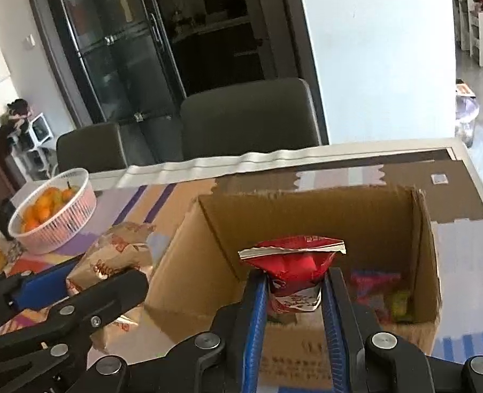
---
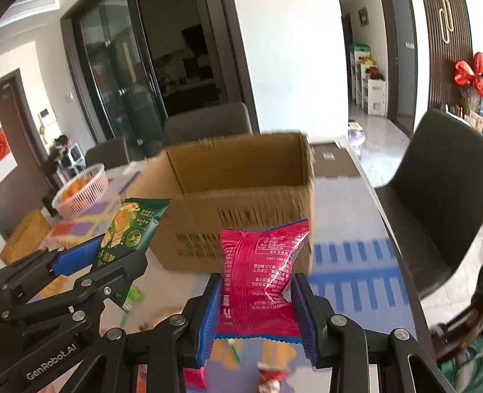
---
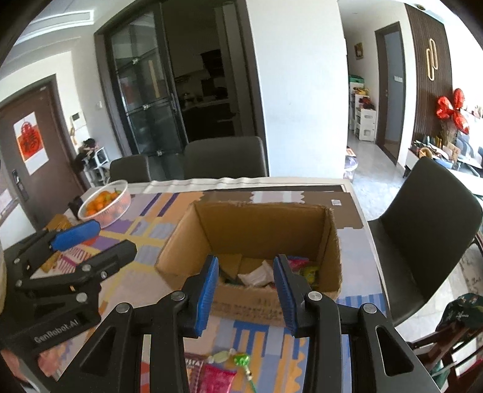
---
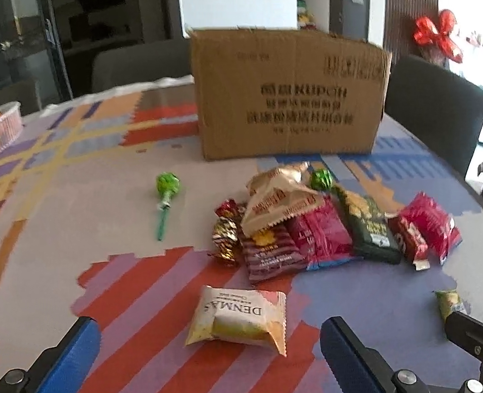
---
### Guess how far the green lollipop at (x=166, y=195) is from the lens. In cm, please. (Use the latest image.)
26.9 cm.

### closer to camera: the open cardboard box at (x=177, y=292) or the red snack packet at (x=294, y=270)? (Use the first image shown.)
The red snack packet.

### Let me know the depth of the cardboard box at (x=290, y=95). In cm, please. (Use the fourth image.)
29.7 cm.

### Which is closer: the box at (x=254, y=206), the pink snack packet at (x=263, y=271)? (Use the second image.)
The pink snack packet.

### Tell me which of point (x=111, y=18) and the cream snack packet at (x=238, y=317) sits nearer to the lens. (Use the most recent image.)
The cream snack packet at (x=238, y=317).

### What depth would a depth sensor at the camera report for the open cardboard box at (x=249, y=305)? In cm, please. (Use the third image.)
21.2 cm.

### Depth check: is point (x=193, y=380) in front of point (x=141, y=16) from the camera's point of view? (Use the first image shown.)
Yes.

